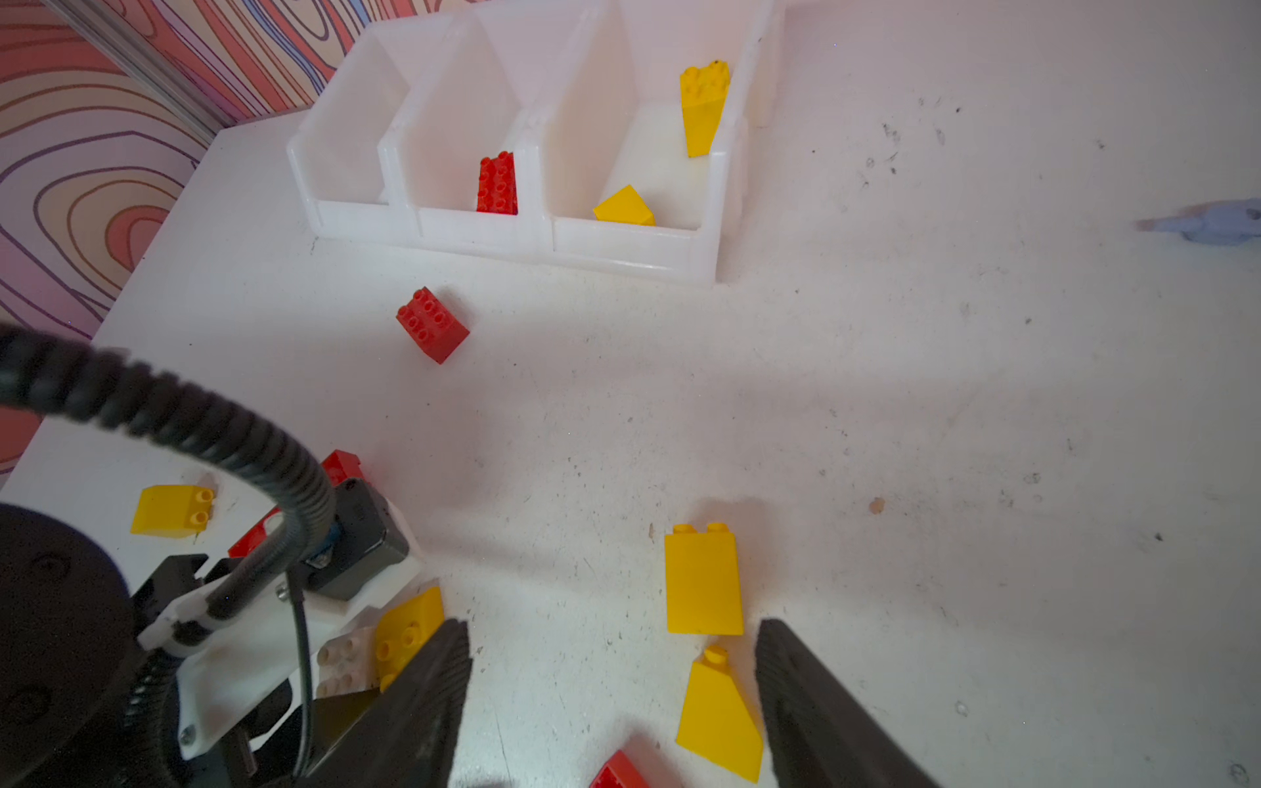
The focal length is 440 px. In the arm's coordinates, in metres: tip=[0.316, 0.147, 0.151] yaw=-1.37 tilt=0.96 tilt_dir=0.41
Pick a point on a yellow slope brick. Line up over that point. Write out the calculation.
Yellow slope brick: at (714, 718)
Spot straight below the gripper: (684, 637)
Gap right in the picture ≈ 0.010 m
Gap up in the picture ≈ -0.027 m
Picture right, in the arm's axes = (cos(yaw), sin(yaw)) = (cos(-1.37), sin(-1.37)) = (0.199, -0.980)
Picture up, in the arm's axes = (-sin(yaw), cos(yaw)) = (0.980, 0.199)
Move = gap right * picture right + gap up * picture up = 0.010 * (0.199, -0.980) + (-0.027) * (0.980, 0.199) = (-0.024, -0.015) m
Target = tip + move = (0.316, 0.147) + (-0.024, -0.015) = (0.292, 0.132) m
Length of the move = sqrt((-0.024)^2 + (-0.015)^2) = 0.028 m
Lined up before the move (within 0.02 m)? 0.028 >= 0.02, so no
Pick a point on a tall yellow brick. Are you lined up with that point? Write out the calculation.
Tall yellow brick: at (702, 581)
Spot straight below the gripper: (684, 637)
Gap right in the picture ≈ 0.009 m
Gap up in the picture ≈ 0.021 m
Picture right, in the arm's axes = (cos(yaw), sin(yaw)) = (cos(-1.37), sin(-1.37)) = (0.199, -0.980)
Picture up, in the arm's axes = (-sin(yaw), cos(yaw)) = (0.980, 0.199)
Move = gap right * picture right + gap up * picture up = 0.009 * (0.199, -0.980) + 0.021 * (0.980, 0.199) = (0.022, -0.005) m
Target = tip + move = (0.316, 0.147) + (0.022, -0.005) = (0.338, 0.142) m
Length of the move = sqrt(0.022^2 + (-0.005)^2) = 0.023 m
Lined up (within 0.02 m)? 0.023 >= 0.02, so no
